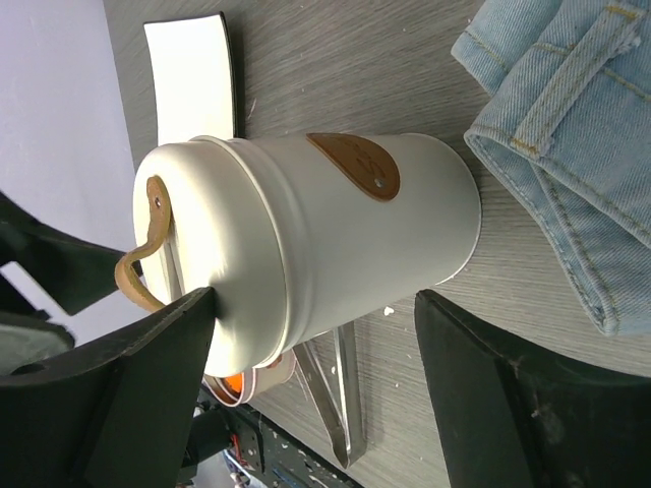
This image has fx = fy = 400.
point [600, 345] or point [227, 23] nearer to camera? Point [600, 345], I think.
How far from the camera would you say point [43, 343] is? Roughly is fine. 184 mm.
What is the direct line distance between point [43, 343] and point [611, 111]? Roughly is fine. About 259 mm, straight-line.
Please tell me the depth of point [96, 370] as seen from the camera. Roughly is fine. 72 mm.
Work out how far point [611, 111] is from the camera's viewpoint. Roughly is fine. I'd say 148 mm.
